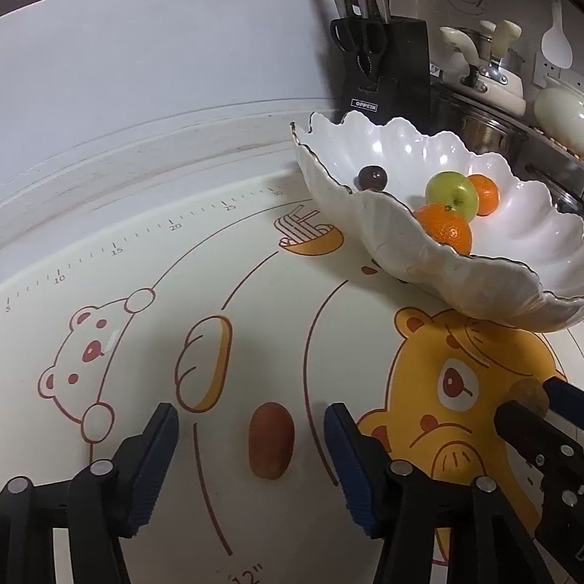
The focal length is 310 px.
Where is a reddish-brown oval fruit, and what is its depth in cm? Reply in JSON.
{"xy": [272, 433], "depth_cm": 11.2}
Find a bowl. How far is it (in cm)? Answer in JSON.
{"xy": [507, 290], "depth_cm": 9.5}
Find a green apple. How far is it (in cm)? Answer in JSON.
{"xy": [451, 188], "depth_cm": 18.4}
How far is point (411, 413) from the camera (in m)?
0.12
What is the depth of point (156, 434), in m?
0.09
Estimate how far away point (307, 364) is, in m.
0.14
